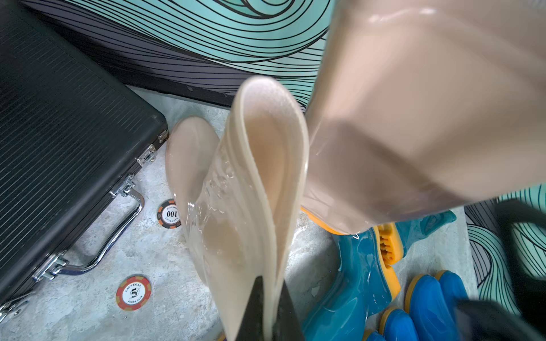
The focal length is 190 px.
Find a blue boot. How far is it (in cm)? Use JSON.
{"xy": [397, 327], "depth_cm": 37.6}
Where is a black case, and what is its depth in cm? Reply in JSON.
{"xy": [78, 127], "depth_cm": 21.9}
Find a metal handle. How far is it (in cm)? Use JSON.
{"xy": [55, 266], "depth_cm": 21.6}
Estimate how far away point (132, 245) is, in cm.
26.9
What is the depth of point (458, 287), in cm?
44.8
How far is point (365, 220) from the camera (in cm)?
20.6
